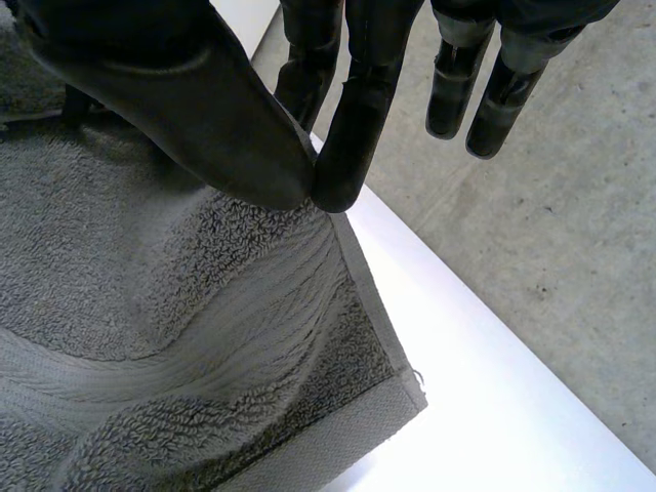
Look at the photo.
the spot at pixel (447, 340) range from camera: 46.0 cm.
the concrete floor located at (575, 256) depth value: 56.4 cm.
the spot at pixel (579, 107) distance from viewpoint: 56.0 cm.
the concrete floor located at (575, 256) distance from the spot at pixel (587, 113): 20.0 cm.
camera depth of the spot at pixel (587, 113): 55.4 cm.
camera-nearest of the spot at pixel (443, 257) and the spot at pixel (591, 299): The spot at pixel (591, 299).
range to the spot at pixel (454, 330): 49.5 cm.
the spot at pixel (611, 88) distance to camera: 53.7 cm.
